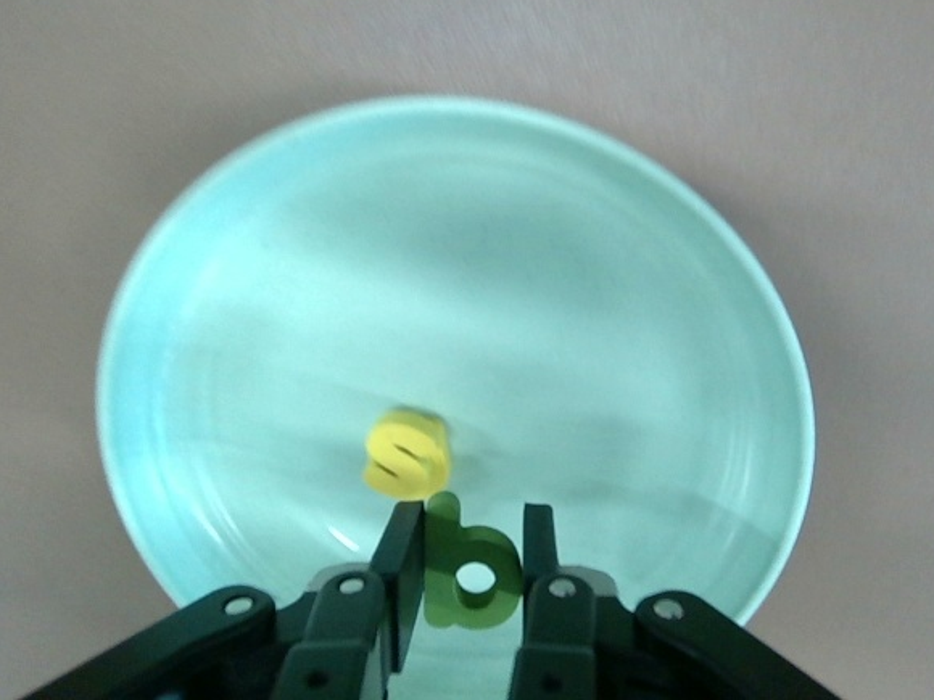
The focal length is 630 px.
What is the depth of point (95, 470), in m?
0.208
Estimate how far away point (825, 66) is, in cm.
16.3
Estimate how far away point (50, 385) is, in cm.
19.9
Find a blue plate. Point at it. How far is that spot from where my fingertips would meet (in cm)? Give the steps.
Where the fingertips would meet: pixel (476, 543), depth ≈ 16.4 cm
Blue plate: pixel (472, 261), depth ≈ 17.9 cm
Forward = object depth − fingertip depth = 17.9 − 16.4 = 1.5 cm
Right of the fingertips ≈ -0.2 cm
Down from the fingertips ≈ -7.5 cm
Total distance = √(forward² + right² + down²) = √(1.5² + (-0.2)² + (-7.5)²) = 7.7 cm
